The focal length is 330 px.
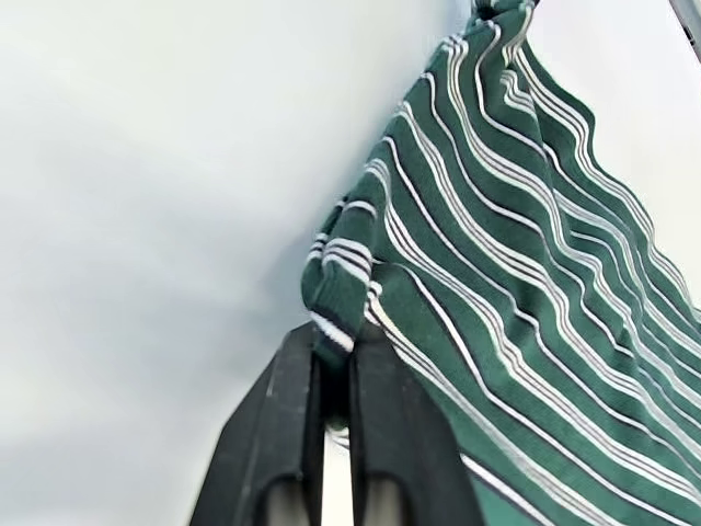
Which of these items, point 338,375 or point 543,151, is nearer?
point 338,375

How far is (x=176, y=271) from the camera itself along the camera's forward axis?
0.104 m

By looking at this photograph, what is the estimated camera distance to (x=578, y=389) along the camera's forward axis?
179 millimetres

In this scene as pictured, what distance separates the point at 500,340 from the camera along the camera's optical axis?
0.149 metres

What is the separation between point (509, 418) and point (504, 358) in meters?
0.027

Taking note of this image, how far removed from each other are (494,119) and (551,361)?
12.8 centimetres

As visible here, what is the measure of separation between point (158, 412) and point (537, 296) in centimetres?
17.0

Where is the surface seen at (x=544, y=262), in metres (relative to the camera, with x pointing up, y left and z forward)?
(0.012, -0.103, 0.175)

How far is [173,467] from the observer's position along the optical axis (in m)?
0.103

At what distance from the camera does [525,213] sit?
17.2 cm

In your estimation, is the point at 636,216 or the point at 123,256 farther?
the point at 636,216

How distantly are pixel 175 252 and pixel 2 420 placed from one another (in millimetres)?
62

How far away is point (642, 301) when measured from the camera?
0.765 ft

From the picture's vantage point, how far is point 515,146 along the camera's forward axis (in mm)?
176

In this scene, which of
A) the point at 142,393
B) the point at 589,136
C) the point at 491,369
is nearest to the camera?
the point at 142,393

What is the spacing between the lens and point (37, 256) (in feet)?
0.295

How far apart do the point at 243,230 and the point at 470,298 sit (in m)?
0.097

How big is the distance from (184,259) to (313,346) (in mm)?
59

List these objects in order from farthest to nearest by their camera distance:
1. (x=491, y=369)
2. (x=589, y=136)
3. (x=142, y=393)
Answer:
(x=589, y=136)
(x=491, y=369)
(x=142, y=393)

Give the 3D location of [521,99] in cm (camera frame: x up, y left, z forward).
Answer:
(10.2, -9.5, 18.3)

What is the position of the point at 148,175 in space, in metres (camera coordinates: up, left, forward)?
(0.034, 0.062, 0.103)

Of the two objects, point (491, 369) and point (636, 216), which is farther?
point (636, 216)

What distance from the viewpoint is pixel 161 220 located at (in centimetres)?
10.3
